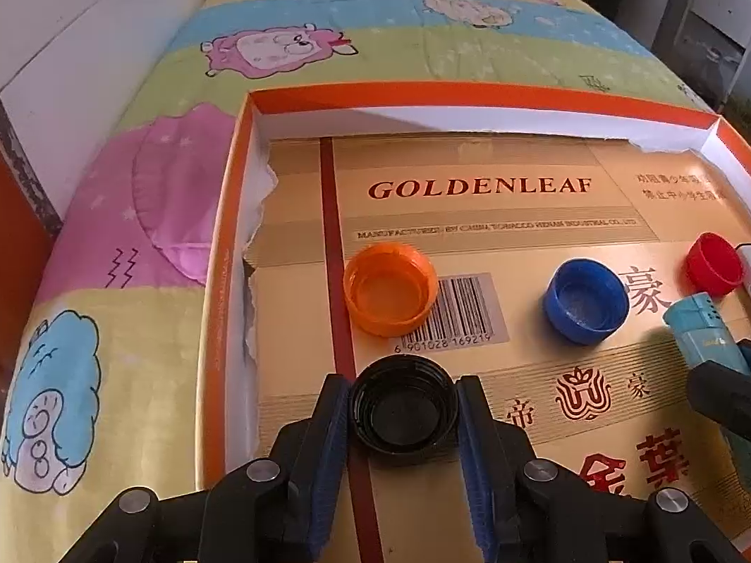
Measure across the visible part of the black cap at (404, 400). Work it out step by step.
True size ~ 3.1 cm
Opposite edges: (404, 354), (404, 462)
Size in the image = 462 - 354 = 108 px
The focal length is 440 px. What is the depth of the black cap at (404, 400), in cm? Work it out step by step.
Depth = focal length * true size / size in the image = 440 * 3.1 / 108 = 12.6 cm
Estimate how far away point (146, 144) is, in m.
0.210
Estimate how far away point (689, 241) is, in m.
0.188
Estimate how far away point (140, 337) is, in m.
0.138
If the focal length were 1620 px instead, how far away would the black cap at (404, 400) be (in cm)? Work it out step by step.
Depth = focal length * true size / size in the image = 1620 * 3.1 / 108 = 46.5 cm
